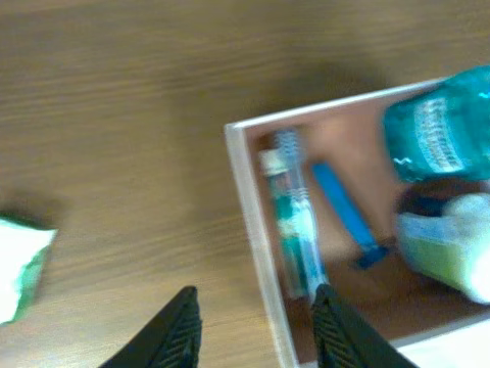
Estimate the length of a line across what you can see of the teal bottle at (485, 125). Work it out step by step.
Real size ≈ 7.4 cm
Edges: (483, 67), (487, 178)
Apparent size = √((487 − 483)² + (178 − 67)²) = 111 px
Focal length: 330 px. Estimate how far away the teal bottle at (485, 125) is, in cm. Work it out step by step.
Depth = focal length × real size / apparent size = 330 × 7.4 / 111 = 22.0 cm
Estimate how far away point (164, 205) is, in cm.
32.4
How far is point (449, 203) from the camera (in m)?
0.268
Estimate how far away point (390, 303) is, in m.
0.318
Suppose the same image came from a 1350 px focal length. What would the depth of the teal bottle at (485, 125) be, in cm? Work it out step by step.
Depth = focal length × real size / apparent size = 1350 × 7.4 / 111 = 90.0 cm
